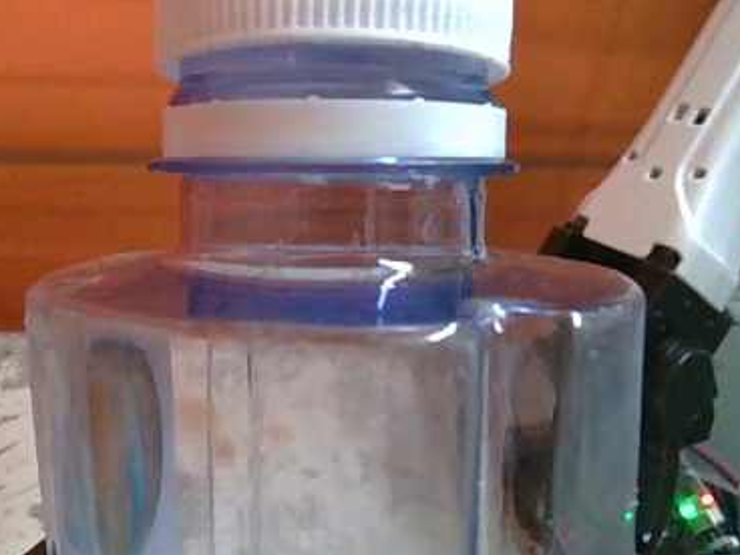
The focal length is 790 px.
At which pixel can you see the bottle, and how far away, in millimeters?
(332, 489), 62 millimeters

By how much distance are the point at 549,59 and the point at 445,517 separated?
2.025 feet

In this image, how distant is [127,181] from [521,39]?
32.6 cm

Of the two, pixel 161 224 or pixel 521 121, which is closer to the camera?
pixel 161 224

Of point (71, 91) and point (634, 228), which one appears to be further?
point (71, 91)

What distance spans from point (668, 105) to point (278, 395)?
0.337 metres

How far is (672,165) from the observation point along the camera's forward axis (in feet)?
1.112

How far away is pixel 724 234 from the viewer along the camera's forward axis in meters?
0.334

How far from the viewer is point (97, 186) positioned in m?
0.592

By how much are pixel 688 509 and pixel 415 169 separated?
0.429 meters

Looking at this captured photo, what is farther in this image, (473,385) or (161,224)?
(161,224)

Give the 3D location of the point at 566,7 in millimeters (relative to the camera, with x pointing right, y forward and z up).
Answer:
(149, 613, 207)

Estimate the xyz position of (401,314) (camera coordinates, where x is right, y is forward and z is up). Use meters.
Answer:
(0.002, 0.063, -0.003)

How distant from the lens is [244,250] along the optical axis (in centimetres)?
7.3

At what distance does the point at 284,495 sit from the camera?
0.204ft

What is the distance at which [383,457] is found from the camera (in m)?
0.062

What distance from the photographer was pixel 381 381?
61mm

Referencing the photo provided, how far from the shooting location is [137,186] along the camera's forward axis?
23.61 inches
